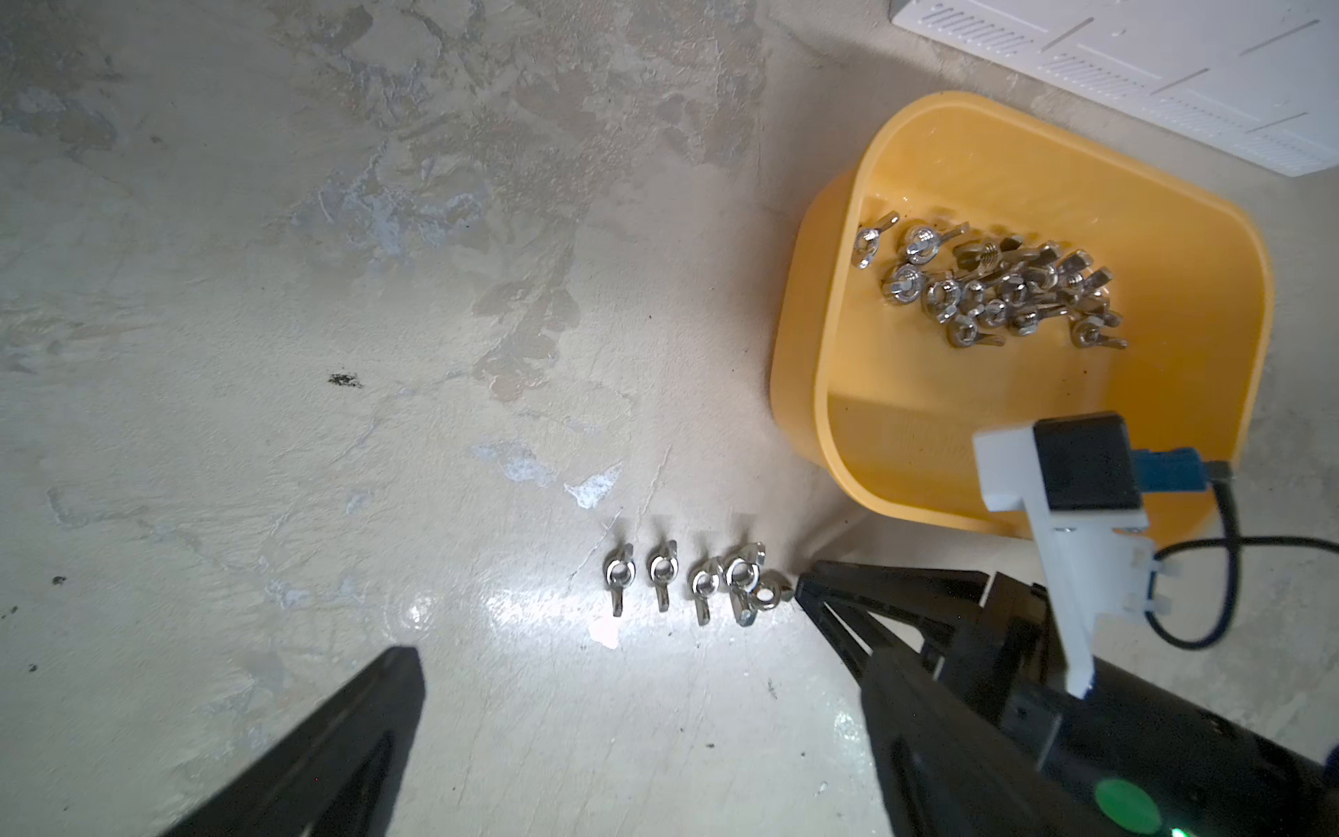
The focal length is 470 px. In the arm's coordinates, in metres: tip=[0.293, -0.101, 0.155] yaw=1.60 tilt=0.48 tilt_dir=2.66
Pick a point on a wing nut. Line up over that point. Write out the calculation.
Wing nut: pixel (761, 594)
Where the gripper would land: (578, 498)
Offset right in the picture ≈ 0.099 m
Offset up in the picture ≈ -0.056 m
Picture right, in the arm's axes = (cos(yaw), sin(yaw)) = (cos(1.60), sin(1.60)) = (-0.029, 1.000)
Picture up, in the arm's axes = (-sin(yaw), cos(yaw)) = (-1.000, -0.029)
Move = offset right × picture right + offset up × picture up = 0.099 × (-0.029, 1.000) + (-0.056) × (-1.000, -0.029) = (0.053, 0.101) m
New position = tip + move = (0.293, -0.101) + (0.053, 0.101) = (0.346, 0.000) m
Length of the move = √(0.053² + 0.101²) = 0.114 m
Already lined up (within 0.02 m)? 0.114 ≥ 0.02, so no
